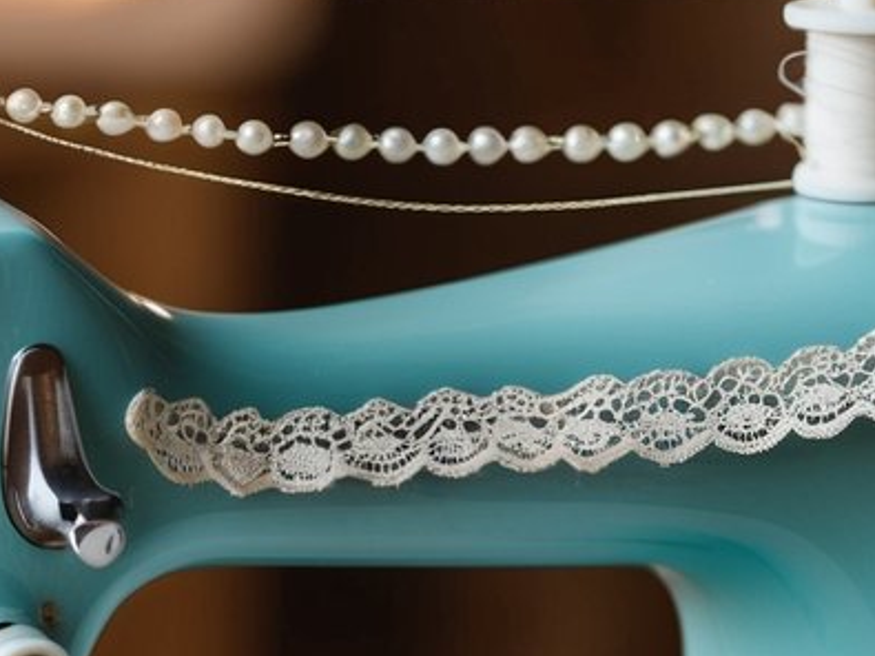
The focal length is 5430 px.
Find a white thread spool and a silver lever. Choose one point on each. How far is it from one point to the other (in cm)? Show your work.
White thread spool: pixel (860, 87), depth ≈ 113.9 cm
Silver lever: pixel (54, 466), depth ≈ 105.7 cm
Difference in the image plane ≈ 18.2 cm
Depth difference = 113.9 - 105.7 = 8.2 cm
Distance = sqrt(difference in the image plane^2 + depth difference^2) = sqrt(18.2^2 + 8.2^2) = 20.0 cm
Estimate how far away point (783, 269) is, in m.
1.128
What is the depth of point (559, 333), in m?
1.114
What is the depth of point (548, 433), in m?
1.109
